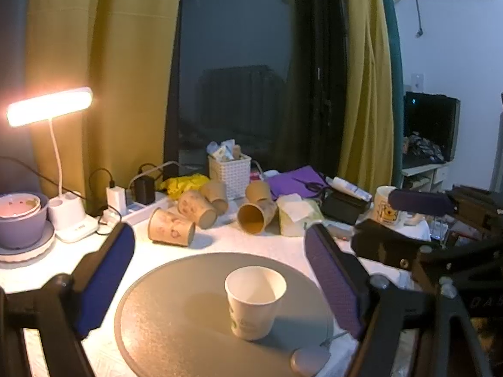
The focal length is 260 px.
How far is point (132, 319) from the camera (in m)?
0.307
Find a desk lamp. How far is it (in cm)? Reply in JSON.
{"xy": [69, 219], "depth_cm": 51.3}
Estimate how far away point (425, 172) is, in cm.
126.9
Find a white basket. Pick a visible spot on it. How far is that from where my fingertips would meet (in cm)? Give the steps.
Where the fingertips would meet: pixel (217, 227), depth ~ 13.1 cm
White basket: pixel (235, 172), depth ~ 73.5 cm
Forward = object depth - fingertip depth = 73.5 - 13.1 = 60.4 cm
Right of the fingertips ~ 4.9 cm
Down from the fingertips ~ 0.4 cm
Total distance = sqrt(forward**2 + right**2 + down**2) = sqrt(60.4**2 + 4.9**2 + 0.4**2) = 60.6 cm
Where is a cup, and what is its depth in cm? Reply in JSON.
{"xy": [256, 289], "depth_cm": 31.6}
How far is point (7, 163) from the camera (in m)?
0.450
